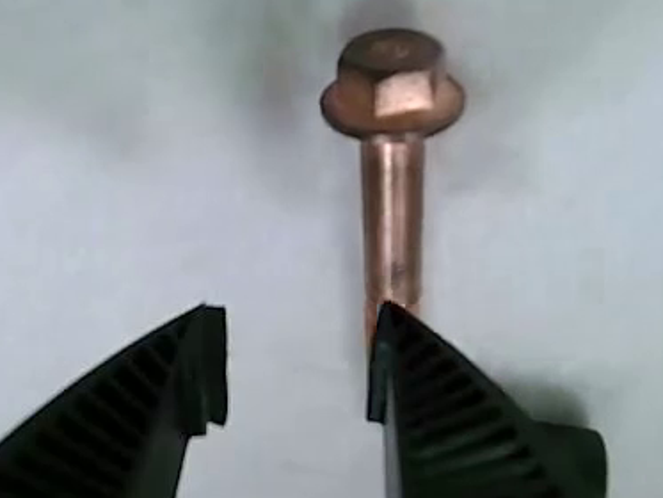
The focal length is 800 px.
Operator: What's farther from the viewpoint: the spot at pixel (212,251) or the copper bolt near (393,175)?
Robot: I think the spot at pixel (212,251).
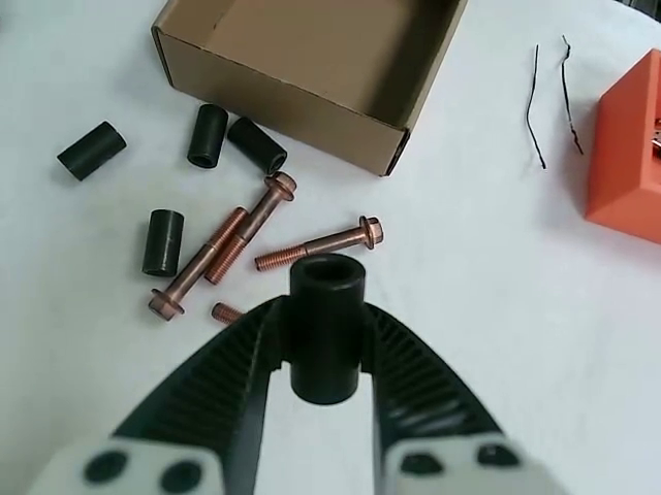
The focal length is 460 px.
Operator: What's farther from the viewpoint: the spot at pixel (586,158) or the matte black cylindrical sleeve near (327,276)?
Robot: I think the spot at pixel (586,158).
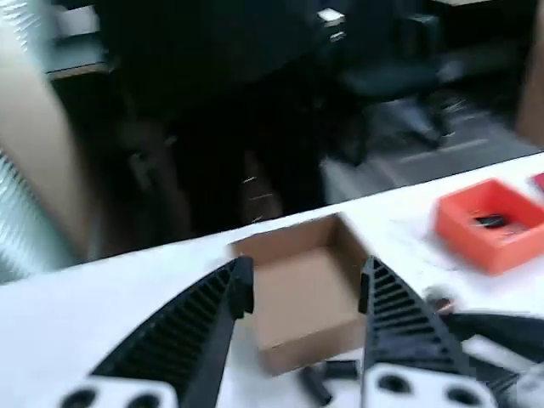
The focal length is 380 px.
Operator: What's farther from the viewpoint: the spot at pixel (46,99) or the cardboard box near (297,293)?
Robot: I think the spot at pixel (46,99).
